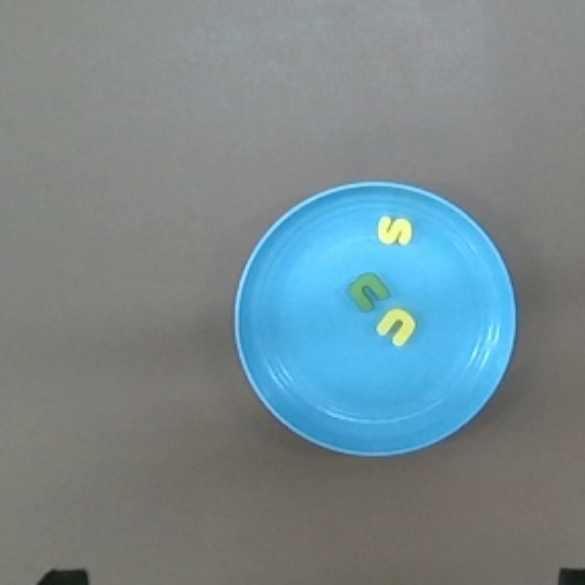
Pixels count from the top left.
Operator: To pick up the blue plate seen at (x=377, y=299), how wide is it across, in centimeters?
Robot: 19.6 centimeters.
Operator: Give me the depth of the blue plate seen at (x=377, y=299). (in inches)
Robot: 22.6 inches.
